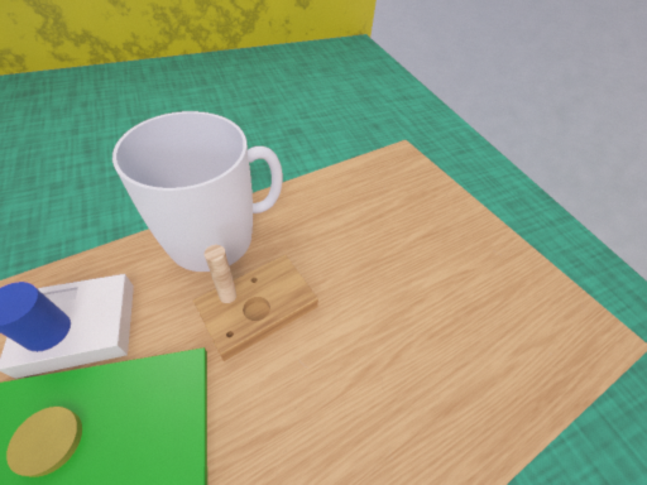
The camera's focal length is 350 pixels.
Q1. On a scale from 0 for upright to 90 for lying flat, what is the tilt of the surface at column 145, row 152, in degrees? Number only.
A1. 1

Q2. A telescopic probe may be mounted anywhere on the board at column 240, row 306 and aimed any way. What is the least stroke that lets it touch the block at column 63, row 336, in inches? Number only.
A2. 2.1

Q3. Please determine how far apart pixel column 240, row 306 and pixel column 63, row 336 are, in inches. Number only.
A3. 5.1

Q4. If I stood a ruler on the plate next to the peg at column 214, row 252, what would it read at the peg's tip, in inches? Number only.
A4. 2.4

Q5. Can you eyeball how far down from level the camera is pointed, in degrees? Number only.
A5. 51

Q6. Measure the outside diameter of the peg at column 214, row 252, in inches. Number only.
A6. 0.6

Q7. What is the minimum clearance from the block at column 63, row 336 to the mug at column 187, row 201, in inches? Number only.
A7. 1.5

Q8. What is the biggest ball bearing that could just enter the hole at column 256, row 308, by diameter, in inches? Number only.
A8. 0.9

